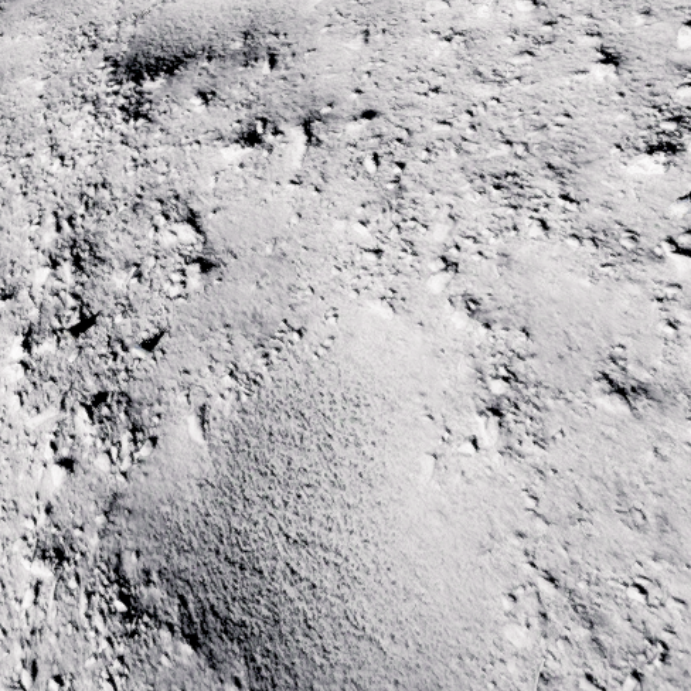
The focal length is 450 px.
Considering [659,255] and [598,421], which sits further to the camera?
[659,255]

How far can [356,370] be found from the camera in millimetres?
1201

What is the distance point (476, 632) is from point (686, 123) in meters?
1.31

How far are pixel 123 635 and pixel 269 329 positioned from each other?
86cm

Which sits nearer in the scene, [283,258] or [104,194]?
[283,258]

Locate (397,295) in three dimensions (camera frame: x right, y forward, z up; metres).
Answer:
(0.14, 1.23, 0.14)

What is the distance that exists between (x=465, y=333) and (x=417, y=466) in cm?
35

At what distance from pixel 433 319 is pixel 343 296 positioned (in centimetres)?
28

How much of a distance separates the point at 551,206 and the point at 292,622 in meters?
1.20

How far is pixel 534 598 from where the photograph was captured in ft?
2.94

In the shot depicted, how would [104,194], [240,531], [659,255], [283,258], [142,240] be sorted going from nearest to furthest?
[659,255] → [240,531] → [283,258] → [142,240] → [104,194]

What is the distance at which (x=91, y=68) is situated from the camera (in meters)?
2.27

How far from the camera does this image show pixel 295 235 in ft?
4.69

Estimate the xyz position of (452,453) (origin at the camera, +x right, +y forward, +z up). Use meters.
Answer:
(0.25, 1.04, -0.25)

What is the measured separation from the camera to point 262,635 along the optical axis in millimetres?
1068

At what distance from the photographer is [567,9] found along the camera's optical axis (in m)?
1.35

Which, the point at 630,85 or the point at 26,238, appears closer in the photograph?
the point at 630,85

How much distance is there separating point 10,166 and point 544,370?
2.47 m

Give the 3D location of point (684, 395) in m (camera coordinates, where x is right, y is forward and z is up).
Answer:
(0.71, 0.91, -0.10)

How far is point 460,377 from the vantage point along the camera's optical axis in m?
1.09

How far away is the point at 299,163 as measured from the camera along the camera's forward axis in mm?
1527

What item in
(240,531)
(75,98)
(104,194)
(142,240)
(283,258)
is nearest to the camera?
(240,531)

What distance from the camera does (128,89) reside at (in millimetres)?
2074
